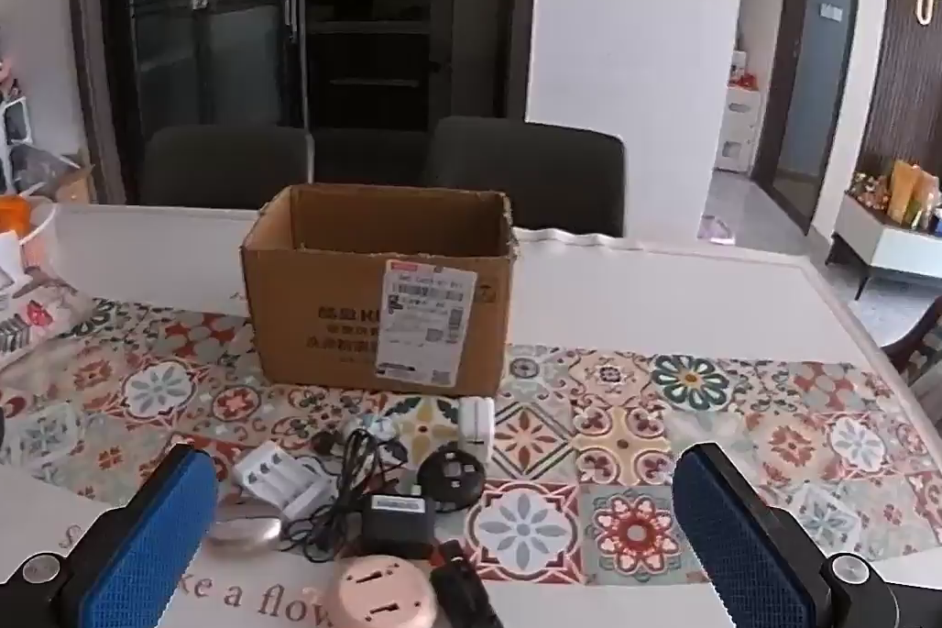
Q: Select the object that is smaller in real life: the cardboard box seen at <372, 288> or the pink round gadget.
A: The pink round gadget
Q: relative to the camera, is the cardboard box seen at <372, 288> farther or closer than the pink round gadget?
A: Farther
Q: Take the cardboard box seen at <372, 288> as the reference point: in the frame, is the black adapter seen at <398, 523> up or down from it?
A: Down
